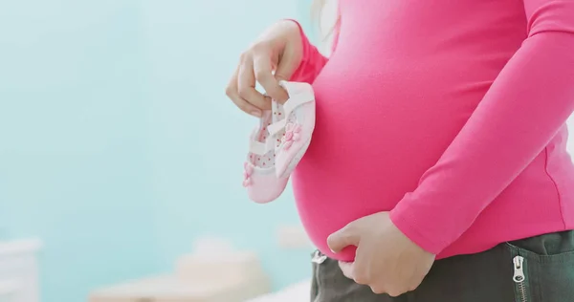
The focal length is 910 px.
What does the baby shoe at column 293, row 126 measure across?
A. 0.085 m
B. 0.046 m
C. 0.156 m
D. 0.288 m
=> B
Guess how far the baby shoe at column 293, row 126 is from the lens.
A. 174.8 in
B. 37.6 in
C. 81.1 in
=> B
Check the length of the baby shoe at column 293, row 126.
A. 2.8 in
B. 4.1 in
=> B
